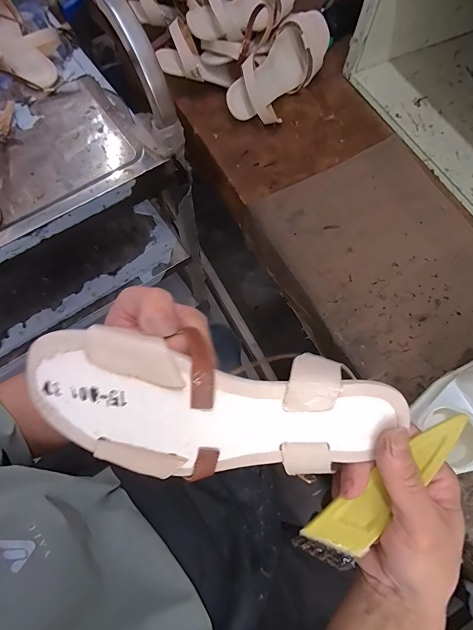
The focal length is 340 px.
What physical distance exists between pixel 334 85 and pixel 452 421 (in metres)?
0.632

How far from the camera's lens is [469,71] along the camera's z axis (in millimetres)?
636

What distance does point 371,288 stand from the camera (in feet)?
1.578

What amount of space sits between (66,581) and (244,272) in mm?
1120

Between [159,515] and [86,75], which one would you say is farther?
[86,75]

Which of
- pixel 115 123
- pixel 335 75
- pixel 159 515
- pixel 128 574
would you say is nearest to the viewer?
pixel 128 574

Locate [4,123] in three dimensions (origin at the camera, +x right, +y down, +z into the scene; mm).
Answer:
(-355, -292, 527)

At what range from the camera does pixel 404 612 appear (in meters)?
0.210

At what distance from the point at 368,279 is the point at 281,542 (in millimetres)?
429

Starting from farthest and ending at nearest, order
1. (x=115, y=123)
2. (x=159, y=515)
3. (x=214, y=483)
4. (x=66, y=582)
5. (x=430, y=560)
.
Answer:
1. (x=115, y=123)
2. (x=214, y=483)
3. (x=159, y=515)
4. (x=66, y=582)
5. (x=430, y=560)

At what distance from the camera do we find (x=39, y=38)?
0.524m

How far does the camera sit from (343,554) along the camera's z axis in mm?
214

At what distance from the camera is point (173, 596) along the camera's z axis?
0.946 ft

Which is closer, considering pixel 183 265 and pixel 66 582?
pixel 66 582

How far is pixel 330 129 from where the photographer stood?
1.934 ft

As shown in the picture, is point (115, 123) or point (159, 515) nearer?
point (159, 515)

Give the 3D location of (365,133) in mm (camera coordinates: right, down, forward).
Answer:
(219, -307, 587)

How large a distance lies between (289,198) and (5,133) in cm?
44.8

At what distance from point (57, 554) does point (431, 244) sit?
572mm

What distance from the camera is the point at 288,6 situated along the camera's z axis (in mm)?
616

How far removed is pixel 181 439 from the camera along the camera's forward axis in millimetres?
191

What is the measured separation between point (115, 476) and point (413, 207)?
55.8cm

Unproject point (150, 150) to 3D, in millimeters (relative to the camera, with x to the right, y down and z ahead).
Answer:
(-126, -240, 503)
